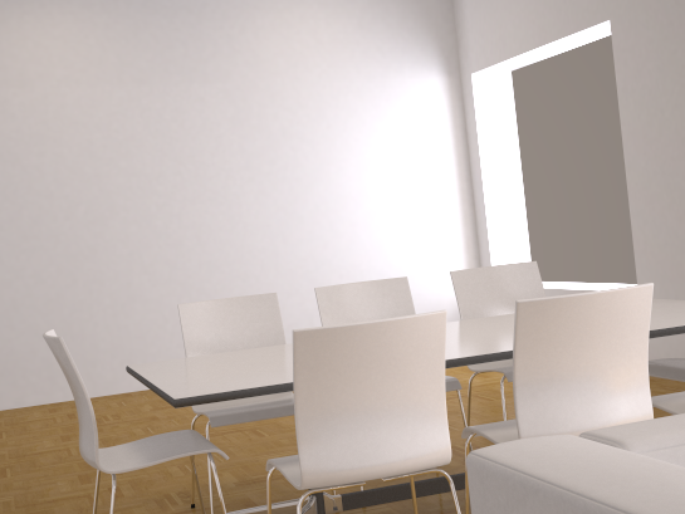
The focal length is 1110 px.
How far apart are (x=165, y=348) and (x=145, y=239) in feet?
3.11

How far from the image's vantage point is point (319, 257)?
9.89m

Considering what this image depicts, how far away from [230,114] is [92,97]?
1193mm

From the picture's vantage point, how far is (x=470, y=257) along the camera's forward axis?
33.9 ft

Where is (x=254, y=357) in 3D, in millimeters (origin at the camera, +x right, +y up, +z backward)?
(-351, -399, -4425)

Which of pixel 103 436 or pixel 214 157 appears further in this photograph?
pixel 214 157

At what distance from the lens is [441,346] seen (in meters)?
3.33

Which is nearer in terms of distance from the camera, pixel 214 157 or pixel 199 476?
pixel 199 476

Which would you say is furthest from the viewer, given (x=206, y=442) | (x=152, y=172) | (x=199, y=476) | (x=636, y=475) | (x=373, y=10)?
(x=373, y=10)

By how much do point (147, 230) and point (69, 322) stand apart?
3.30 ft

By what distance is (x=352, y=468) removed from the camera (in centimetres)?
326

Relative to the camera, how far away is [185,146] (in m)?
9.52

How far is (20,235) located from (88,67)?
1.52 m

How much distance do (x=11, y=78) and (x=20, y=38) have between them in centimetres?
34

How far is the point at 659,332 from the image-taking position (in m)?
4.01

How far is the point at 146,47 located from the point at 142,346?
2548 millimetres

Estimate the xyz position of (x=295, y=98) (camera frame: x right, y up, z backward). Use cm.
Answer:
(-41, 140, -983)

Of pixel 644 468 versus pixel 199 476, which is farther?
pixel 199 476

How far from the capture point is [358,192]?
10005mm

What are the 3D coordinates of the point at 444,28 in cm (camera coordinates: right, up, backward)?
(94, 211, -1028)

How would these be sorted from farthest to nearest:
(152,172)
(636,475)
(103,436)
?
(152,172), (103,436), (636,475)

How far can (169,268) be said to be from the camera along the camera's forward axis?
9478 mm

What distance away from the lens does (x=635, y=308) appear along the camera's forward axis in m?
3.50
